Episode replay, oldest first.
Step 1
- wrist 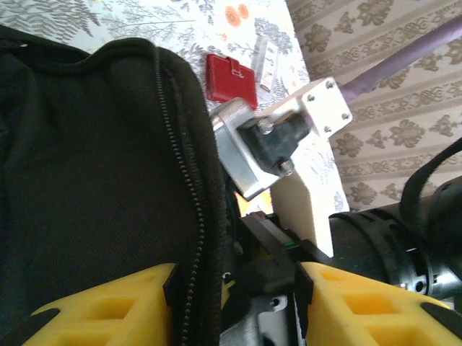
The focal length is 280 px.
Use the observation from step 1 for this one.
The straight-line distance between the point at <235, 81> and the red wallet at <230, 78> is 1.3 cm.
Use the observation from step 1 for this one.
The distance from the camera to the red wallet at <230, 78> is 45.8 cm.
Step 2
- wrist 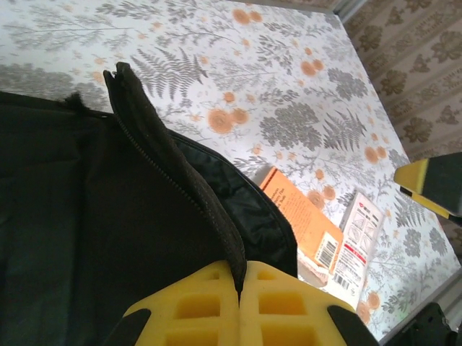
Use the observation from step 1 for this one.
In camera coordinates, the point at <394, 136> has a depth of 65.6 cm.
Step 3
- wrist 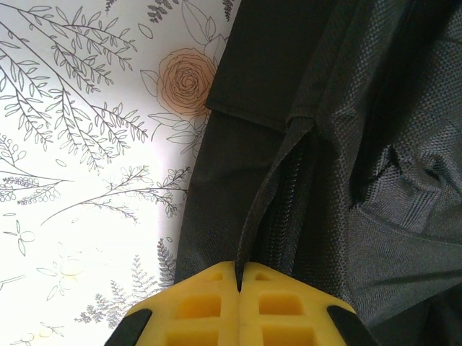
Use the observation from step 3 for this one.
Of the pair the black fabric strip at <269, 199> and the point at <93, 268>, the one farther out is the point at <93, 268>.
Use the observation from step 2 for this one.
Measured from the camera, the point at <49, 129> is 31.4 cm away.
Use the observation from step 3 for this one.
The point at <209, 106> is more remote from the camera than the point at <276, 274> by 8.6 cm.
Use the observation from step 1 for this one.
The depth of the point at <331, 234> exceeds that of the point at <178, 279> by 5.4 cm.
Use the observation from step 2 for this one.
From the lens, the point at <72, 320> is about 25.5 cm away.
